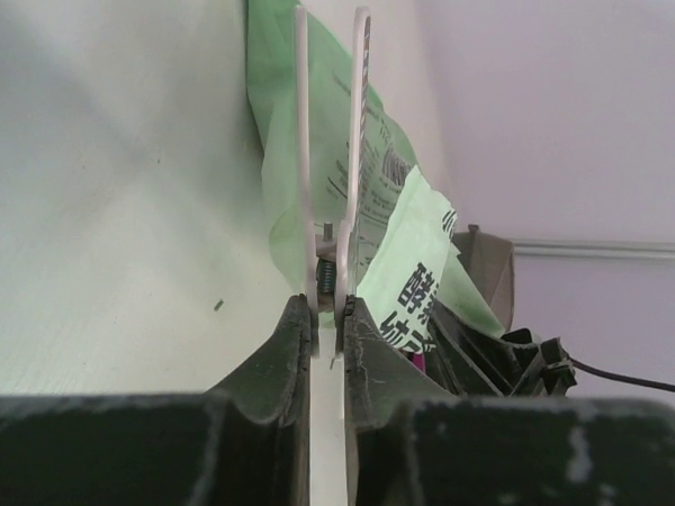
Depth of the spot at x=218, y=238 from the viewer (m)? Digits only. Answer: 0.245
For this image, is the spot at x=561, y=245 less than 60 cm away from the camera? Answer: no
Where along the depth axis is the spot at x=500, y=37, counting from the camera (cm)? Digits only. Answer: 62.2
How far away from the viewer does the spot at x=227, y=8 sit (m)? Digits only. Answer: 0.242
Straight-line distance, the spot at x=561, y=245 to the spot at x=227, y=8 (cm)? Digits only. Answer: 92.6
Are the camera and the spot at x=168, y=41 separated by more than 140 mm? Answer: yes
